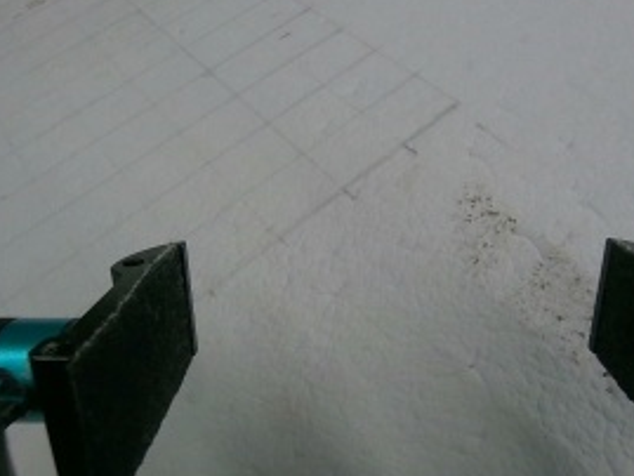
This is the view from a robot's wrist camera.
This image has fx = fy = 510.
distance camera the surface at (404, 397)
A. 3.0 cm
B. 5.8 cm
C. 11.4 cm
C

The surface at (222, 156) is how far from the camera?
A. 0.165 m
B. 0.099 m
A

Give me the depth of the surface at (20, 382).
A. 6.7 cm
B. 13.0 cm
A

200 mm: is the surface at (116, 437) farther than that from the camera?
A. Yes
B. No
B

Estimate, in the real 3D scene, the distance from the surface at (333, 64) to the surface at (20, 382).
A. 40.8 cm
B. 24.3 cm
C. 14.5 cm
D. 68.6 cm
C

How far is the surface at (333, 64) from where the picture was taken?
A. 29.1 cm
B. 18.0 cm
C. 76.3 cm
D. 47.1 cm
B

